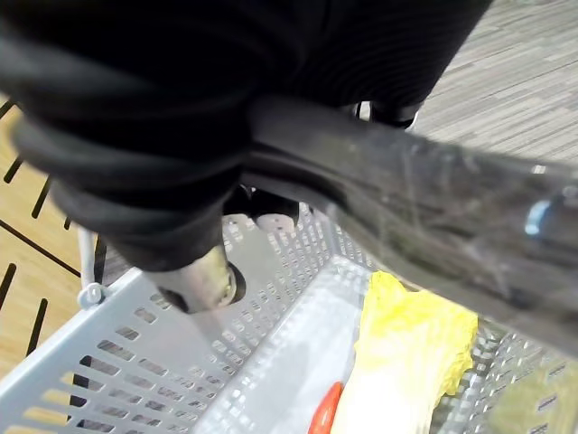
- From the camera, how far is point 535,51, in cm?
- 113.0 centimeters
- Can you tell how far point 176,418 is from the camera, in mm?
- 245 millimeters
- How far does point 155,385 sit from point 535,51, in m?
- 1.727 meters
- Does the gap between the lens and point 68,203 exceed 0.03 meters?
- yes
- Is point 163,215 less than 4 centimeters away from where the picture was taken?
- no
